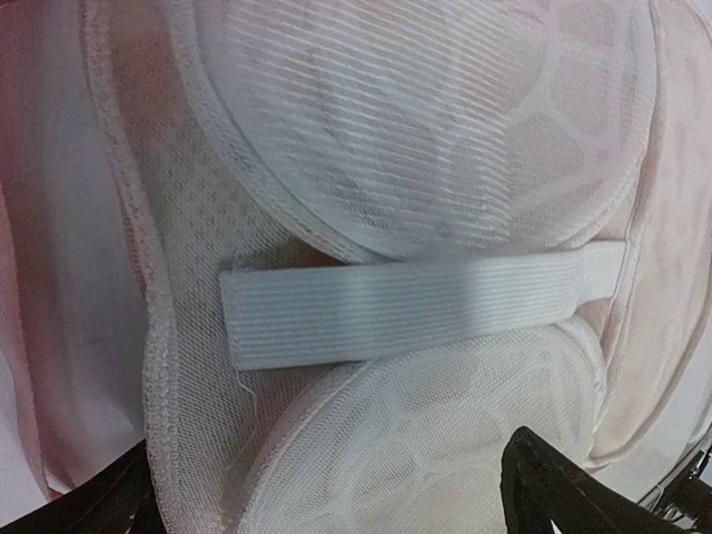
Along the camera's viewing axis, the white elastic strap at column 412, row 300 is 102mm out.
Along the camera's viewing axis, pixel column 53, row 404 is 84mm out.
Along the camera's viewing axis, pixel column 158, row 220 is 83mm out.
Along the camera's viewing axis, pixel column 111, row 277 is 85mm out.
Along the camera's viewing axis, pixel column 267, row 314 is 92mm out.
